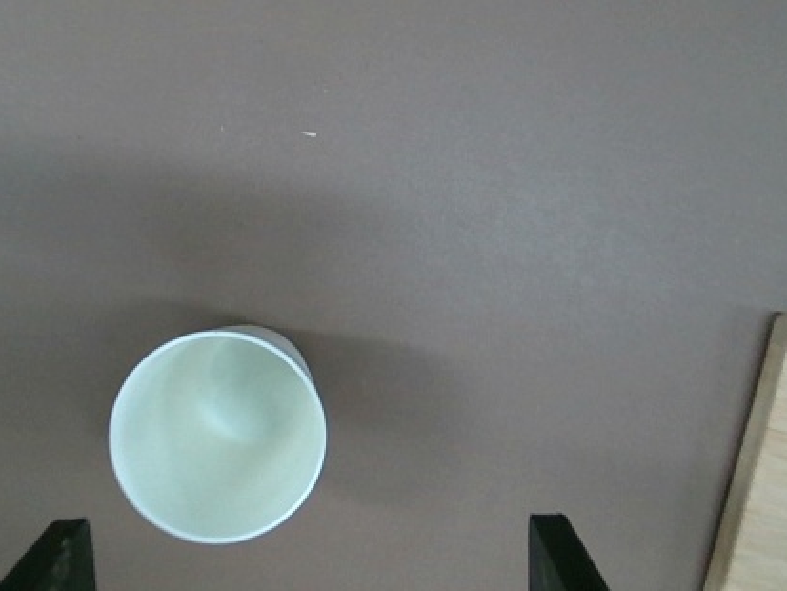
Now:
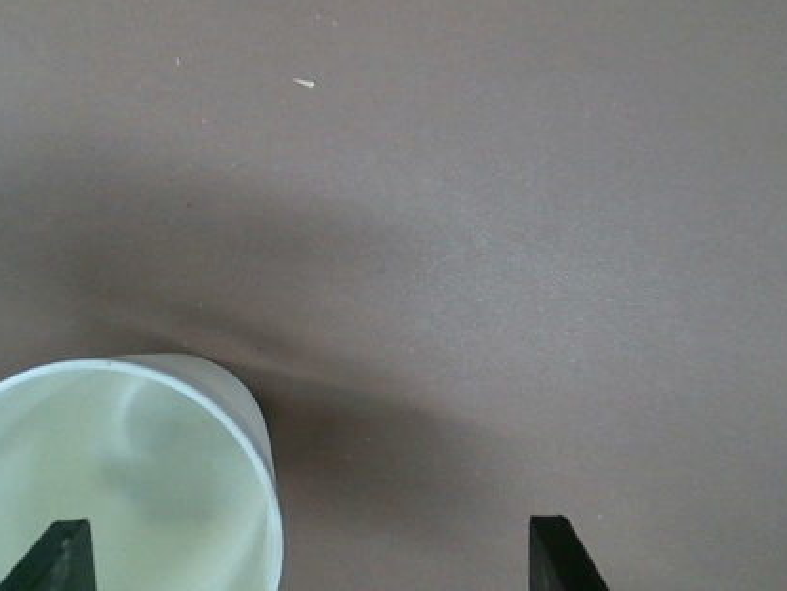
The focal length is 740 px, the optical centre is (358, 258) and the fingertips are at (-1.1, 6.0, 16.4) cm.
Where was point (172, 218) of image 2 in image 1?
[228, 232]
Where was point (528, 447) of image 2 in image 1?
[486, 366]
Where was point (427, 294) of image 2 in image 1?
[407, 268]
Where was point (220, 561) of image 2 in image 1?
[286, 452]
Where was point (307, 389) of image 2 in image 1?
[333, 339]
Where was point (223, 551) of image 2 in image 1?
[289, 447]
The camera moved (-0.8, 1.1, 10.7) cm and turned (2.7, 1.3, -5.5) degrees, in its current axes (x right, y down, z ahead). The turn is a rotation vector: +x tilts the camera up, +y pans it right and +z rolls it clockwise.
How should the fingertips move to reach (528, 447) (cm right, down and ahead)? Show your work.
Match in image 1: (486, 366)
Lens distortion: small
With the camera's turn undone = (486, 366) rotated by (-2.7, -1.3, 5.5) degrees = (457, 412)
Disparity in x = 457 - 528 = -71 px
Pixels from centre = 457 - 358 = 99 px
Depth = (focal length * move right - pixels from centre * move ahead) / disparity = (740 * (-0.8) - 99 * 10.7) / (-71) = (-592 - 1059.3) / (-71) = -1651.3 / (-71) = 23.3 cm
Right of the camera = (x - centre x) * depth / focal length = (528 - 358) * 23.3 / 740 = 5.4 cm
Down from the camera = (y - centre y) * depth / focal length = (447 - 258) * 23.3 / 740 = 6.0 cm
From the fingertips = (right, down, depth) - fingertips = (5.4, 6.0, 23.3) - (-1.1, 6.0, 16.4) = (6.5, 0.0, 6.9) cm
Between the fingers? no
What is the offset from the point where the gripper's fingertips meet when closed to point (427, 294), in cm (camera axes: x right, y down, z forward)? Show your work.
Match in image 1: (407, 268)
Lens distortion: small
With the camera's turn undone = (407, 268) rotated by (-2.7, -1.3, 5.5) degrees = (387, 307)
Disparity in x = 387 - 427 = -40 px
Pixels from centre = 387 - 358 = 29 px
Depth = (focal length * move right - pixels from centre * move ahead) / disparity = (740 * (-0.8) - 29 * 10.7) / (-40) = (-592 - 310.3) / (-40) = -902.3 / (-40) = 22.6 cm
Right of the camera = (x - centre x) * depth / focal length = (427 - 358) * 22.6 / 740 = 2.1 cm
Down from the camera = (y - centre y) * depth / focal length = (294 - 258) * 22.6 / 740 = 1.1 cm
From the fingertips = (right, down, depth) - fingertips = (2.1, 1.1, 22.6) - (-1.1, 6.0, 16.4) = (3.2, -4.9, 6.2) cm
Between the fingers? no
